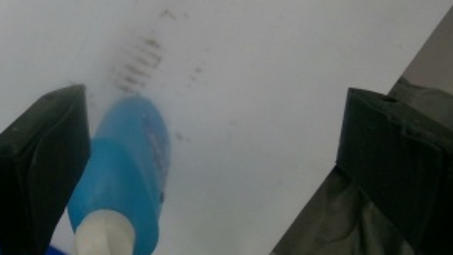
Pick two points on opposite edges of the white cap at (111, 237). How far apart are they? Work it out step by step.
Actual size ≈ 3.2 cm
Endpoints: (74, 237), (134, 237)
Size in the image = 134 - 74 = 60 px
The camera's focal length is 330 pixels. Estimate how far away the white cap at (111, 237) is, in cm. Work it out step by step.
Distance from the camera = focal length · actual size / size in the image = 330 · 3.2 / 60 = 17.6 cm
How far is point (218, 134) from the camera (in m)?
0.360
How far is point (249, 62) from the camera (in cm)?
34.8
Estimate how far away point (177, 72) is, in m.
0.350
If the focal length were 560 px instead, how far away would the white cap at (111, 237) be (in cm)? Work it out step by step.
Distance from the camera = focal length · actual size / size in the image = 560 · 3.2 / 60 = 29.9 cm
